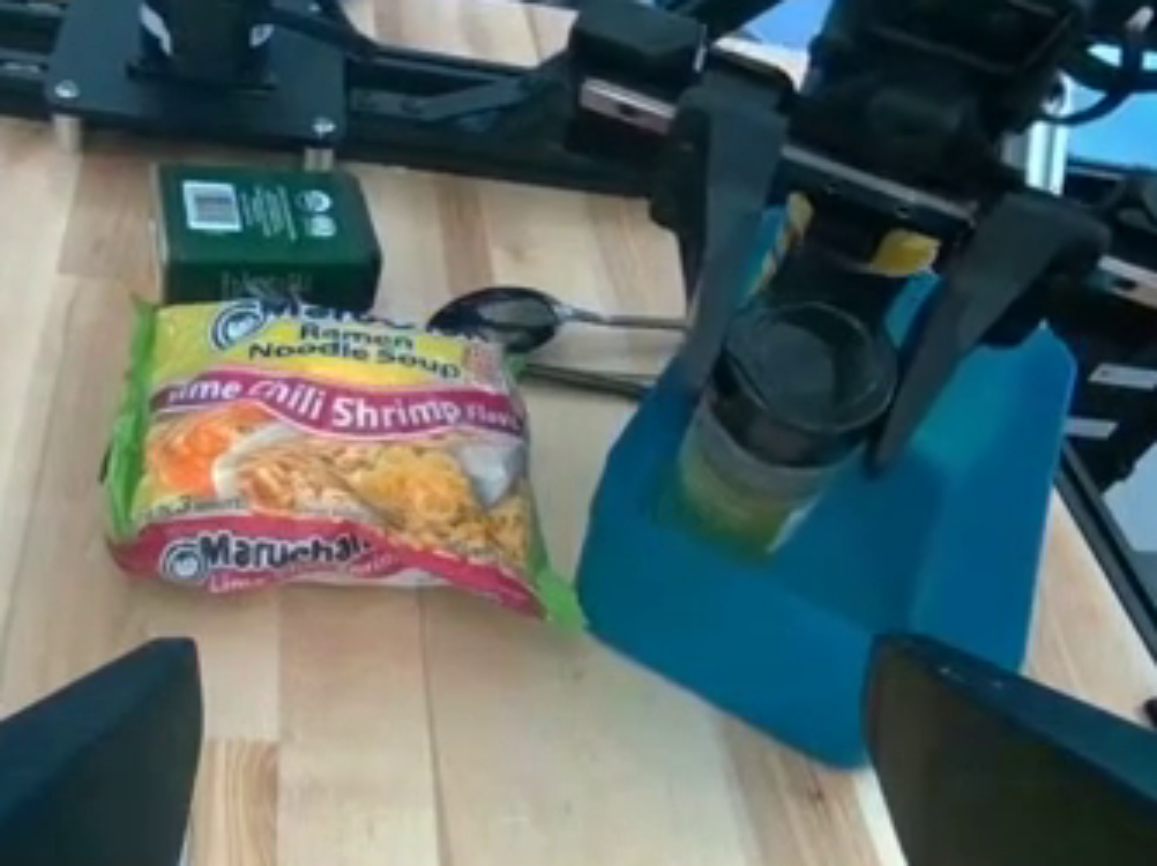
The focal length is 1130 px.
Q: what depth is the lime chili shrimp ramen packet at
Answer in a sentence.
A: The range from the camera to the lime chili shrimp ramen packet is 334 millimeters.
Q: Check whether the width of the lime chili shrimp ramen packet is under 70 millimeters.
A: No.
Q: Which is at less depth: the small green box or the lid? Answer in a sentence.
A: Between the small green box and the lid, the one closer to the camera is the lid.
